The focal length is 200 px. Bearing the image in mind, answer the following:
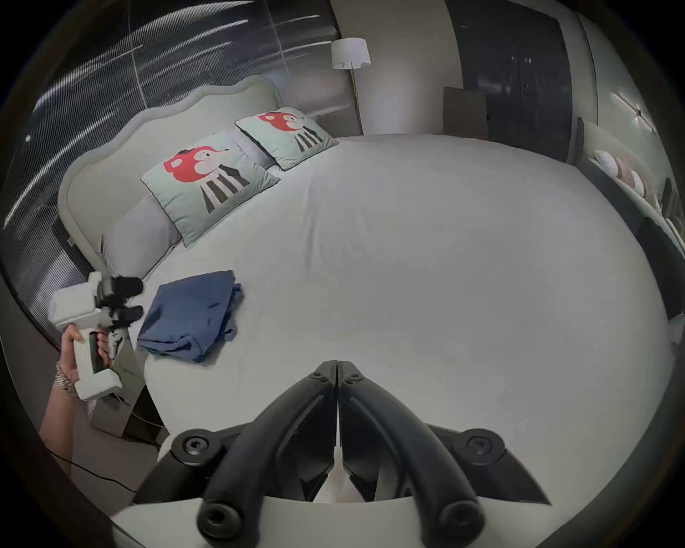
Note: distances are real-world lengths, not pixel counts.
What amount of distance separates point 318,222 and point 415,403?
376 mm

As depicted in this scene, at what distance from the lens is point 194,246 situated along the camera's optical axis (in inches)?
20.31

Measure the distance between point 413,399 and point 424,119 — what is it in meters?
2.76

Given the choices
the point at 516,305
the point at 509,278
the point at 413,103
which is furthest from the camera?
the point at 413,103

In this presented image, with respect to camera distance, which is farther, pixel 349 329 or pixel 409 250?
pixel 409 250

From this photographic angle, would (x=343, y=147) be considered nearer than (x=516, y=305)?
No

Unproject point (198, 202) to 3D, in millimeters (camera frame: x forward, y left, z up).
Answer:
(524, 469, 237)

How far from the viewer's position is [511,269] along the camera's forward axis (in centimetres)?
23.8

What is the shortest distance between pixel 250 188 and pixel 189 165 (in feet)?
0.85

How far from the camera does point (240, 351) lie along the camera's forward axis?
9.81 inches

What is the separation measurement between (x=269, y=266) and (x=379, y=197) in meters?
0.29

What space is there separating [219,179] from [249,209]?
16.9cm

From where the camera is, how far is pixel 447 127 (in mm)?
1249

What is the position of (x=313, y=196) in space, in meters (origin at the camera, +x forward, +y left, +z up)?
(0.533, 0.081, 0.220)

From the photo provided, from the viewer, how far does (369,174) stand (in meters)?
0.57

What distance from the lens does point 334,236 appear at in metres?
0.38

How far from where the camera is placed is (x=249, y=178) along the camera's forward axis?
24.40 inches

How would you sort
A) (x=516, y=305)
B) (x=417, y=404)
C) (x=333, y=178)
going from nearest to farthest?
(x=417, y=404) → (x=516, y=305) → (x=333, y=178)

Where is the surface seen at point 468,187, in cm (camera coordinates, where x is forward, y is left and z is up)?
(41.7, -31.8, 22.1)

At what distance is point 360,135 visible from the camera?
2199 mm

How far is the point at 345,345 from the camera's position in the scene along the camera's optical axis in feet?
0.75

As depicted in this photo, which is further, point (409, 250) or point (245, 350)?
point (409, 250)

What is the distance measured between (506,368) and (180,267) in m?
0.72
